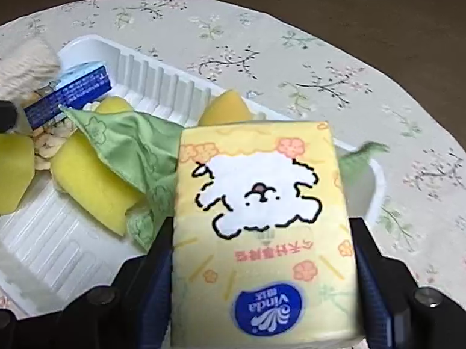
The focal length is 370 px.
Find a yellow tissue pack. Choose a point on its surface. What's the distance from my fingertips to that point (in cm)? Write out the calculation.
Where the fingertips would meet: pixel (266, 234), depth ≈ 12.9 cm
Yellow tissue pack: pixel (263, 257), depth ≈ 9.6 cm
Forward = object depth - fingertip depth = 9.6 - 12.9 = -3.3 cm
Right of the fingertips ≈ -0.1 cm
Down from the fingertips ≈ -0.3 cm
Total distance = sqrt(forward^2 + right^2 + down^2) = sqrt((-3.3)^2 + (-0.1)^2 + (-0.3)^2) = 3.3 cm
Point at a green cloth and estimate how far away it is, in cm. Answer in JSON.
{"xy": [136, 145], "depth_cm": 18.1}
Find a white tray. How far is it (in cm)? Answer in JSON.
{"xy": [46, 251], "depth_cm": 20.8}
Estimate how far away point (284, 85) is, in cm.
30.8
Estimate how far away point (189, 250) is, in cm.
9.8
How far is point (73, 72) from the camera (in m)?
0.240
